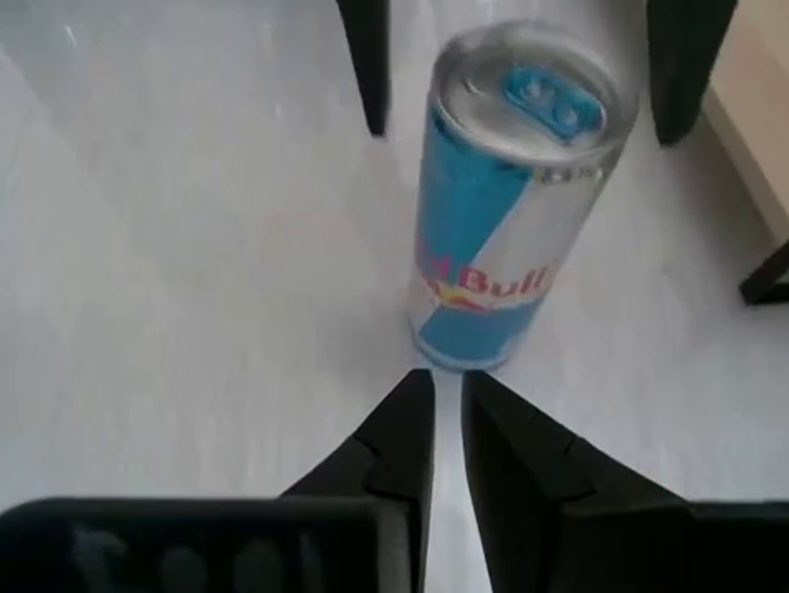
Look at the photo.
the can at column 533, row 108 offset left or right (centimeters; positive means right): 2.1
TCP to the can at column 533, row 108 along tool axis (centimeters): 4.1
